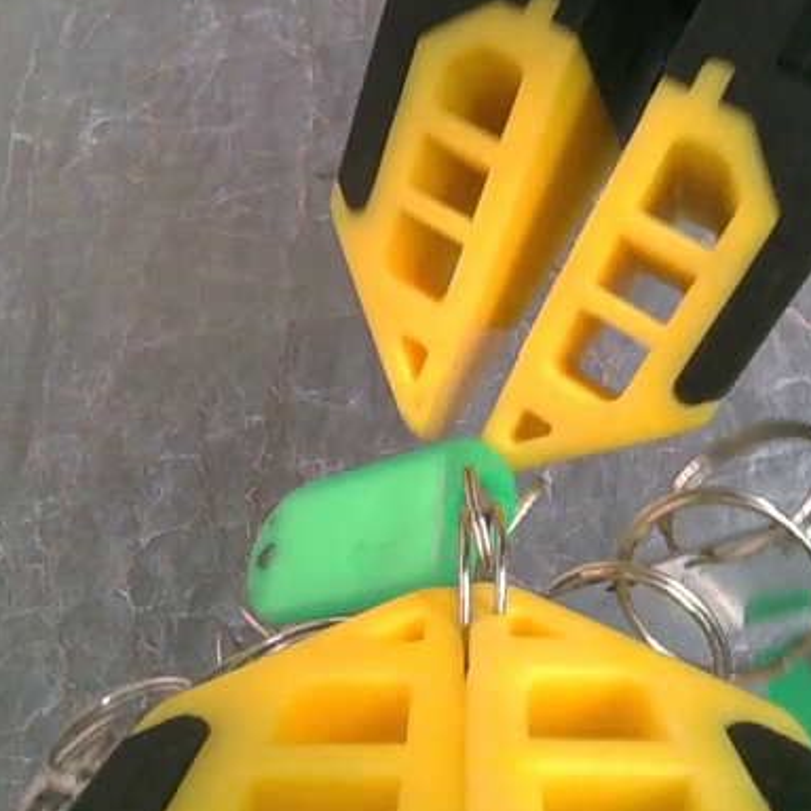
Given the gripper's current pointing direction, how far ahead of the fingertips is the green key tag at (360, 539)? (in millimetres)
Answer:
24
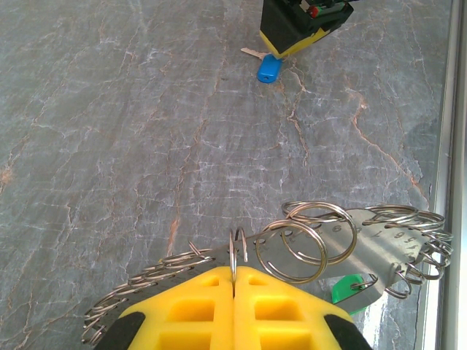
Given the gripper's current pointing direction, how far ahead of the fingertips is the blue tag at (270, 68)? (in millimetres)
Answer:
274
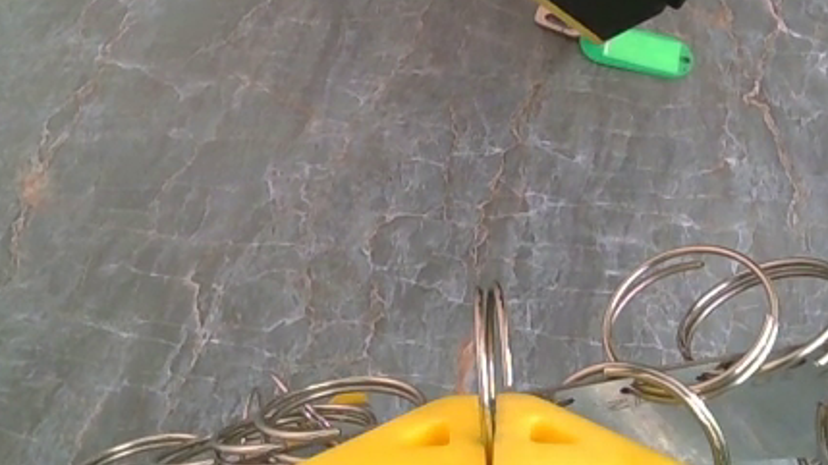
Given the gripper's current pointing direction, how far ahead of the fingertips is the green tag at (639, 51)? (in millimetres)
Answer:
233
